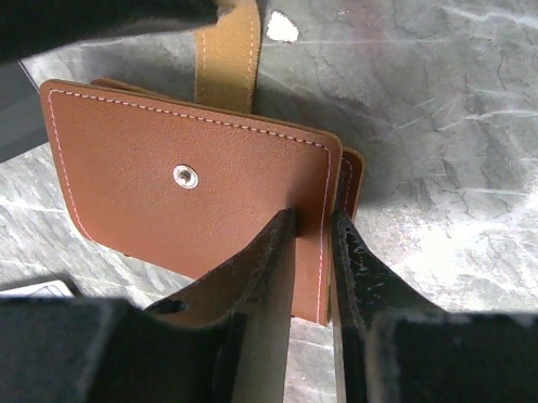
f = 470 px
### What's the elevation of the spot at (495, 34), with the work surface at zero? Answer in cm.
0.0 cm

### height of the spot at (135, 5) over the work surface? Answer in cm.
5.4 cm

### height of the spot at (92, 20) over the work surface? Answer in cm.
6.6 cm

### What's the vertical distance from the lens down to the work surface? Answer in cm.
12.7 cm

